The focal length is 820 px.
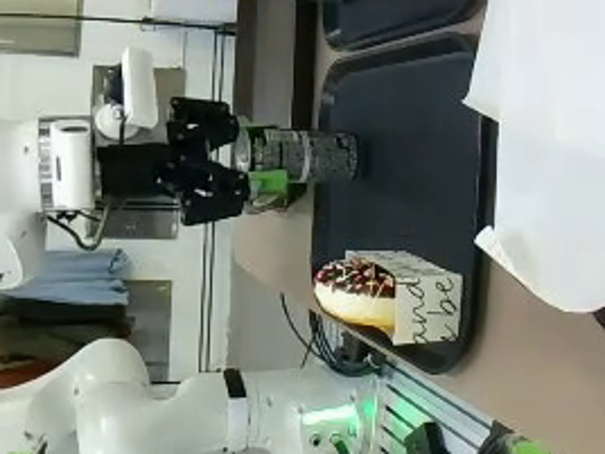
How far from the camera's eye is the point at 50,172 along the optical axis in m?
0.677

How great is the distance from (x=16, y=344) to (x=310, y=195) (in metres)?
4.062

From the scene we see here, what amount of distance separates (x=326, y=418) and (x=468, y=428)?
0.313 m

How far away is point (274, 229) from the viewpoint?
1074 mm

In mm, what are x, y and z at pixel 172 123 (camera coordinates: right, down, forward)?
(-119, -96, 740)

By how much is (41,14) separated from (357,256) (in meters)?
4.317

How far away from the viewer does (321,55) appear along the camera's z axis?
0.916m

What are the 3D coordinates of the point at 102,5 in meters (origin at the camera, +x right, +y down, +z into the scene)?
(-1.171, -1.312, 4.611)

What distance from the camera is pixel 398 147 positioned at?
72.8 centimetres

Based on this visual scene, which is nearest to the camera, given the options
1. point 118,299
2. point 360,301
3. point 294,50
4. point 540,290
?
point 540,290

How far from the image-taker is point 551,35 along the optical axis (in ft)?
1.486

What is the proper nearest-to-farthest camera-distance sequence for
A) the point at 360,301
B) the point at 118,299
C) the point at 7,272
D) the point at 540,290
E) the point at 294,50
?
the point at 540,290 → the point at 360,301 → the point at 7,272 → the point at 294,50 → the point at 118,299

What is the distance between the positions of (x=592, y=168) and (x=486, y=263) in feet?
0.514

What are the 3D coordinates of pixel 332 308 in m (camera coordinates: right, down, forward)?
(0.025, 0.065, 0.651)

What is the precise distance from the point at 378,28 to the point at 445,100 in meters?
0.157

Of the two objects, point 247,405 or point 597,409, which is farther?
point 247,405

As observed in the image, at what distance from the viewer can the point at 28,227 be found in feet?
2.380

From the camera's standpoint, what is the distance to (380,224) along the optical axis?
75.7cm

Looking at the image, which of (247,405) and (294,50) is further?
(247,405)

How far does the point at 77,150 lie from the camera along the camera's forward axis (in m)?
0.662

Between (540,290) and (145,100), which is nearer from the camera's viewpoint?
(540,290)

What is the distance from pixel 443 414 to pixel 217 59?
4.175 metres

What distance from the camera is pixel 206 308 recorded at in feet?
16.126
